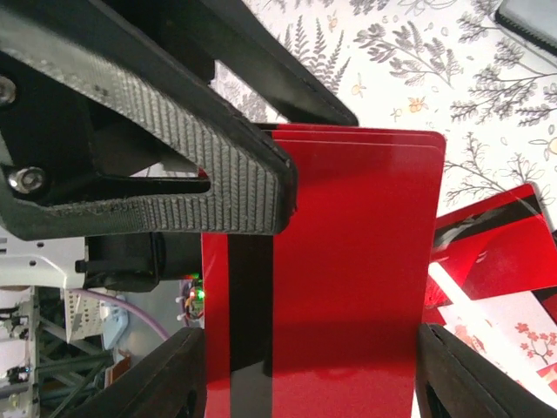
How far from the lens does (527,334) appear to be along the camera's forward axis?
0.184 metres

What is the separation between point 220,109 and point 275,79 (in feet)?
0.090

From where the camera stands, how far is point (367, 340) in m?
0.093

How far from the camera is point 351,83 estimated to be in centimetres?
30.5

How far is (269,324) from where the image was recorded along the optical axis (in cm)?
9.4

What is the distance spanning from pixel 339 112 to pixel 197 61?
0.185 ft

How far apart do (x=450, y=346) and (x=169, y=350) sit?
58 millimetres

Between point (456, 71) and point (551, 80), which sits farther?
point (456, 71)

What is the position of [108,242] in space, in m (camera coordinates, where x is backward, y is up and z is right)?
(-0.404, -0.035, -0.177)

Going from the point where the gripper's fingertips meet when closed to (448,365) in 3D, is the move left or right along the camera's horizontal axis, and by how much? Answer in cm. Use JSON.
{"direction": "right", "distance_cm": 2.4}

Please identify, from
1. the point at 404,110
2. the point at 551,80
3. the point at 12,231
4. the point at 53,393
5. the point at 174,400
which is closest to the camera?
the point at 174,400

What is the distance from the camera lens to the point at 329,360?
0.095 metres

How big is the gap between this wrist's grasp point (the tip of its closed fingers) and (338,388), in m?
0.014

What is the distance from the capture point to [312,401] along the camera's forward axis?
98 mm

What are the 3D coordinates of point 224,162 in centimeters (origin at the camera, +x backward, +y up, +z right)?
(-6.8, 0.8, -0.9)

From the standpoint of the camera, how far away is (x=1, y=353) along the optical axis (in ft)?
11.047

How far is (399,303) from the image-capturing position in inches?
3.58

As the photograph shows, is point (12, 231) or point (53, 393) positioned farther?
point (53, 393)

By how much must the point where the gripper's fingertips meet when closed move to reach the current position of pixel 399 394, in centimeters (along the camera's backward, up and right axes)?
(-0.1, -1.4, 2.2)

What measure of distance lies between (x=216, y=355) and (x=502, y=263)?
0.173 meters

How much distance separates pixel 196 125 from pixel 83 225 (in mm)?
45

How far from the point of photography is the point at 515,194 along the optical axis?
0.192 metres

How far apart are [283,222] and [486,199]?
0.180m

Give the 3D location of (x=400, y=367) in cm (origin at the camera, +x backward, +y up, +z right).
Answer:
(-9.4, -4.1, 3.2)

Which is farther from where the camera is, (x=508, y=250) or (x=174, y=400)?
(x=508, y=250)

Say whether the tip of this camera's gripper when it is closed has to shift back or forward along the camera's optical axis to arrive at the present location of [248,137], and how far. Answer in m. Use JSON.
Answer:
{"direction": "back", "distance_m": 0.029}

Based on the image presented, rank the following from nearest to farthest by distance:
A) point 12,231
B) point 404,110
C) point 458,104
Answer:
point 12,231 < point 458,104 < point 404,110
